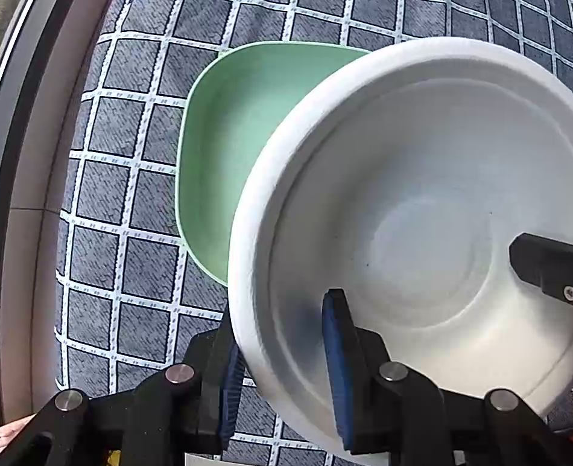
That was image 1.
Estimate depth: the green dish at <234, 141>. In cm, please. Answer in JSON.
{"estimate_cm": 22.3}
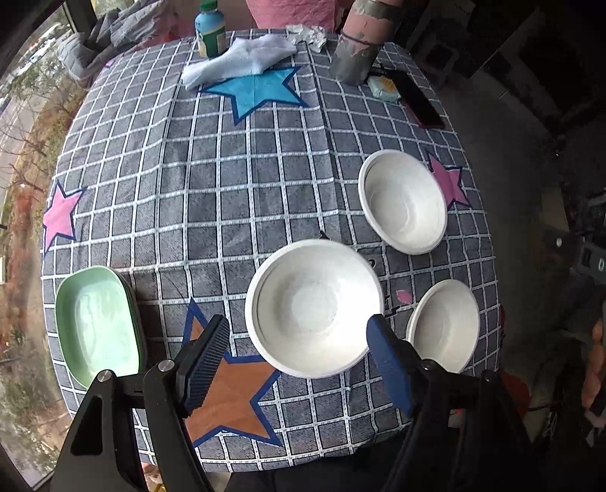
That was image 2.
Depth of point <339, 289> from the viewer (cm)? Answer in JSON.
{"estimate_cm": 24.5}
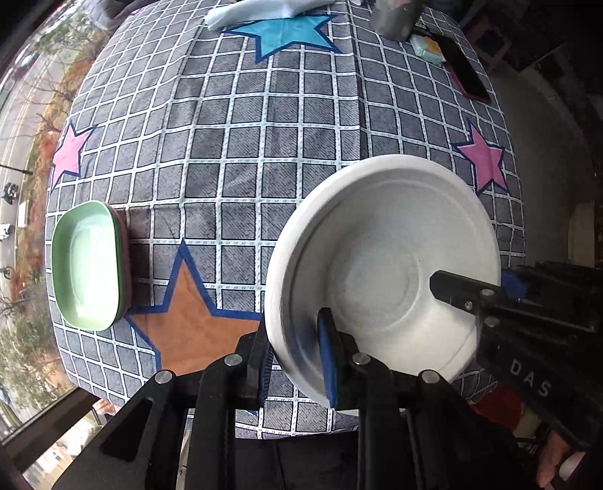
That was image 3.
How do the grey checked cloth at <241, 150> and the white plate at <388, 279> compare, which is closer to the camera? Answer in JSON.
{"estimate": "white plate"}
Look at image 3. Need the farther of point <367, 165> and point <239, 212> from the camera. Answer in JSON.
{"estimate": "point <239, 212>"}
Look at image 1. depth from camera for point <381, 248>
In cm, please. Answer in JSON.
{"estimate_cm": 13.3}
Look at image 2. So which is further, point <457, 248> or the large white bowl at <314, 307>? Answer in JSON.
{"estimate": "point <457, 248>"}
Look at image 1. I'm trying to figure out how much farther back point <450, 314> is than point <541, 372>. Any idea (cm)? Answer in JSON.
{"estimate_cm": 2.9}
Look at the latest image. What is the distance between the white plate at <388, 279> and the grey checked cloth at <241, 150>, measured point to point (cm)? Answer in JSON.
{"estimate_cm": 18.2}
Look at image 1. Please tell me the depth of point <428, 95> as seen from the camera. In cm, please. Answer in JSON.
{"estimate_cm": 9.8}
